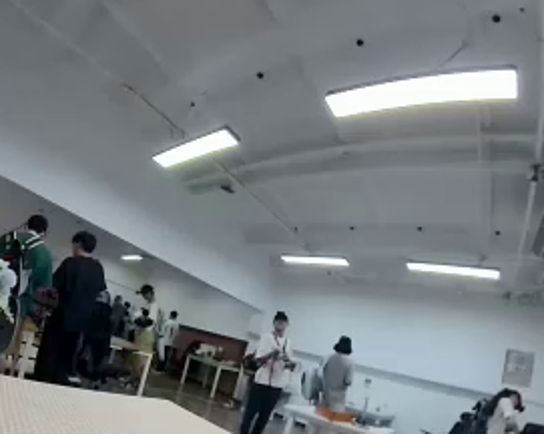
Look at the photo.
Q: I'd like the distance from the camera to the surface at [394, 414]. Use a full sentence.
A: The camera sees the surface at [394, 414] at a depth of 12.7 feet.
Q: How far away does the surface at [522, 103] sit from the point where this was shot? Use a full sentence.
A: Along the camera's viewing axis, the surface at [522, 103] is 7.0 feet out.
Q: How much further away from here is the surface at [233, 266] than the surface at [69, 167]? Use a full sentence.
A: Subtracting the depth of the surface at [69, 167] from that of the surface at [233, 266] gives 6.8 feet.
